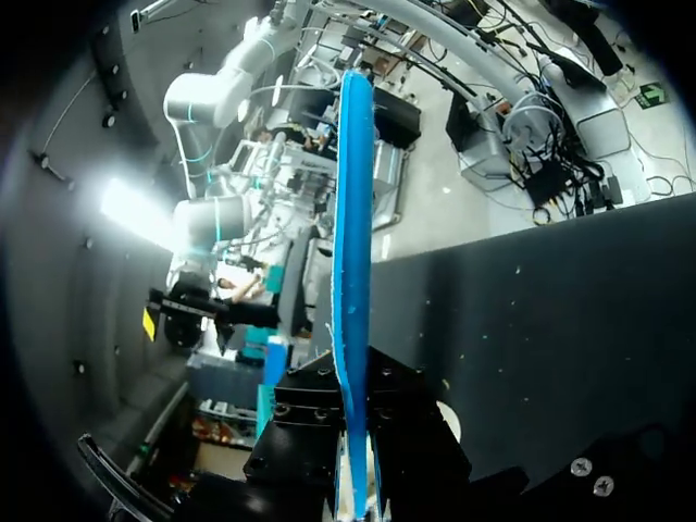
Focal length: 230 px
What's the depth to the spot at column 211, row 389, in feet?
4.9ft.
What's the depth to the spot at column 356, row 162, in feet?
0.2ft.
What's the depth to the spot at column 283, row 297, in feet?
6.7ft.
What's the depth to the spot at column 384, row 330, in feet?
1.2ft.
